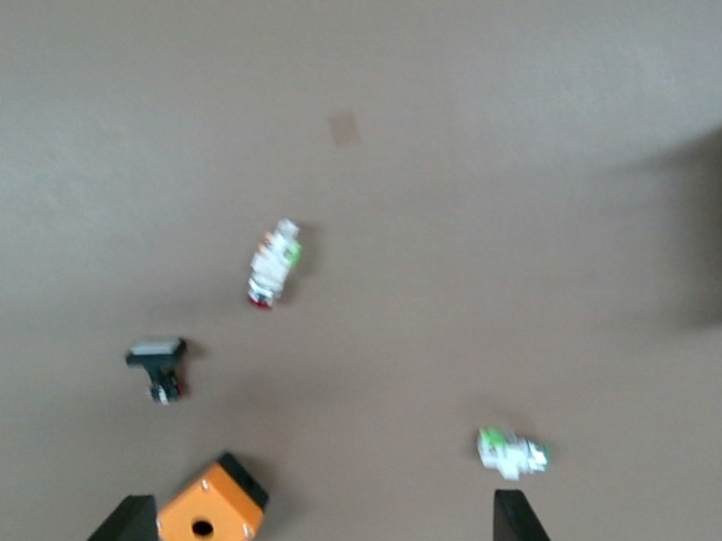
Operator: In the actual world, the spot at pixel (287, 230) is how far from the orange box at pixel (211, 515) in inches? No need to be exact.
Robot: Between the spot at pixel (287, 230) and the orange box at pixel (211, 515), the distance is 11 inches.
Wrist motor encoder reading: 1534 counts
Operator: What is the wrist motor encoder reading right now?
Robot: The wrist motor encoder reads 1534 counts.
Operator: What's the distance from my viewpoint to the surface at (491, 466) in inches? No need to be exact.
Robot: The z-distance from the camera to the surface at (491, 466) is 22 inches.
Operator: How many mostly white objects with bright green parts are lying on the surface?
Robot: Two
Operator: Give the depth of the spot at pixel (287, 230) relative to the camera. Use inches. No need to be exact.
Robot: The spot at pixel (287, 230) lies at roughly 21 inches from the camera.
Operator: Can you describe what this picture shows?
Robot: A blurry view of a plain greyish-brown surface with a few small objects scattered on it, and an orange block with a dark hole near dark gripper parts at the bottom edge.
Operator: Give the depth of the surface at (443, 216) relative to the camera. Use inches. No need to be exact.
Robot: The scene depth at the surface at (443, 216) is 21 inches.
